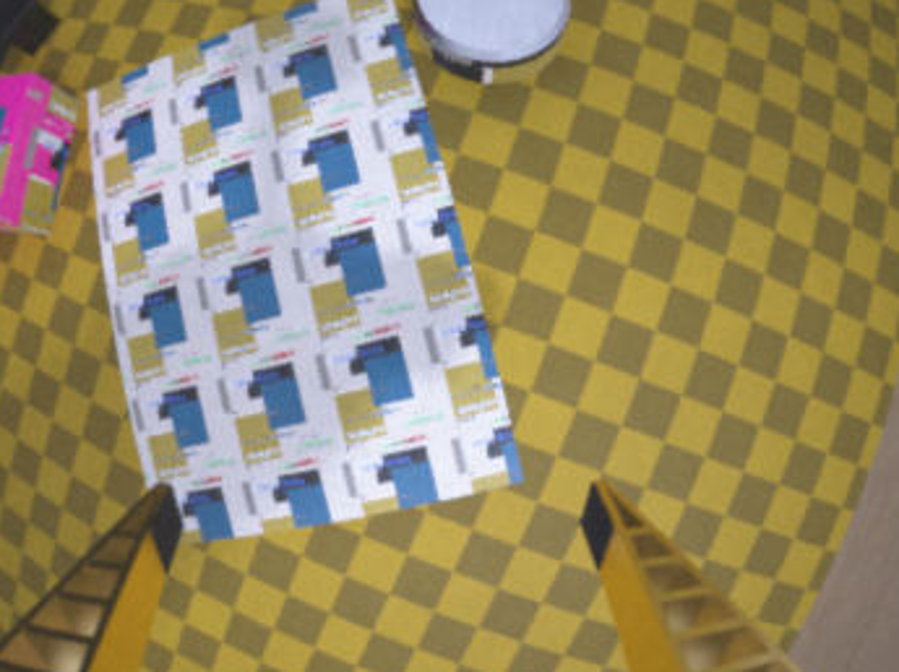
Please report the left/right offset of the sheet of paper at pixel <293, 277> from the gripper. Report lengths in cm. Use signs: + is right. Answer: -4.7
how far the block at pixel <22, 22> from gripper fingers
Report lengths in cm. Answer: 41.1
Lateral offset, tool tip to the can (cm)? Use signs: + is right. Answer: 5.7
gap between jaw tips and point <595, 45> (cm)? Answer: 28.7
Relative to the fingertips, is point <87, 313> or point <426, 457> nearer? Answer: point <426, 457>
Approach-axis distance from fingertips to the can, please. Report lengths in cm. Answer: 21.9
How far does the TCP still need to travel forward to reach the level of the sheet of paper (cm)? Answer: 19.8
